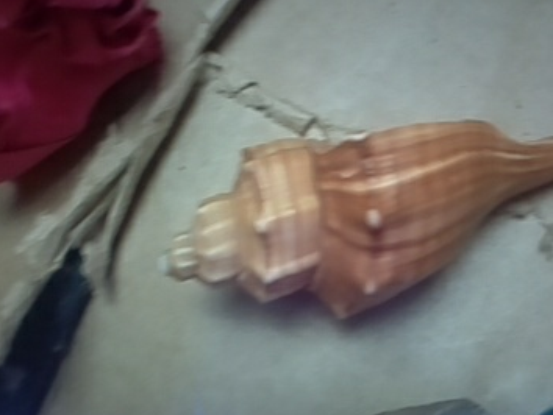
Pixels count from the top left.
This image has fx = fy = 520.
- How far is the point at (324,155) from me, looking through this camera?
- roughly 7.6 centimetres
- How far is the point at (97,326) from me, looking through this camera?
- roughly 10.4 centimetres
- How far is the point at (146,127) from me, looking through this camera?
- roughly 10.5 centimetres
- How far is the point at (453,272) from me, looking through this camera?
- roughly 9.6 centimetres
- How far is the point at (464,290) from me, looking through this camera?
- roughly 9.5 centimetres
